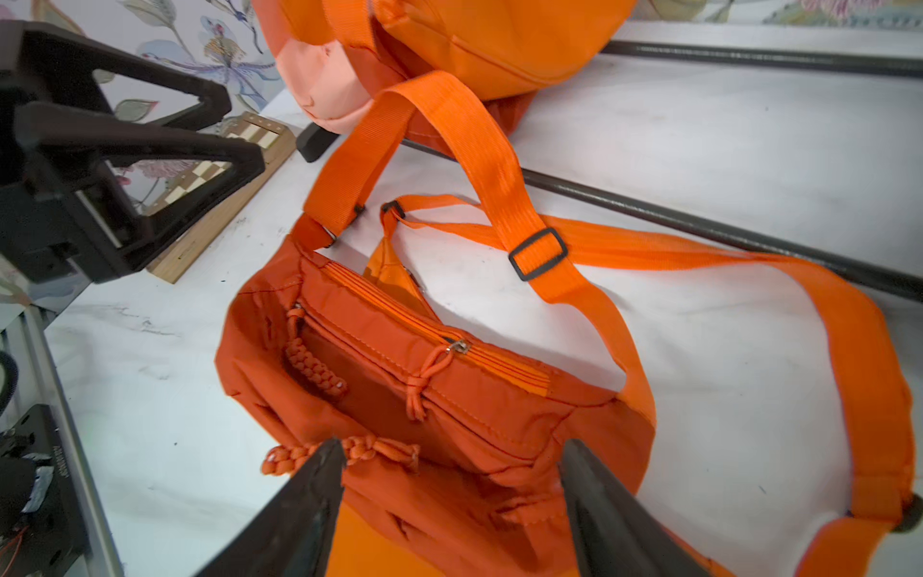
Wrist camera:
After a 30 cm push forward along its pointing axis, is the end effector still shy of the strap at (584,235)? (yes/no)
no

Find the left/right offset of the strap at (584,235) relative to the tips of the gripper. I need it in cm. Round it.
right 11 cm

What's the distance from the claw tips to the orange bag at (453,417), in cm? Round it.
approx. 12 cm

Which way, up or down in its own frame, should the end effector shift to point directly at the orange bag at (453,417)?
down

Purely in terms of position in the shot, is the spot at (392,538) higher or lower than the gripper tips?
lower

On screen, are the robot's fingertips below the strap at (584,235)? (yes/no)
yes

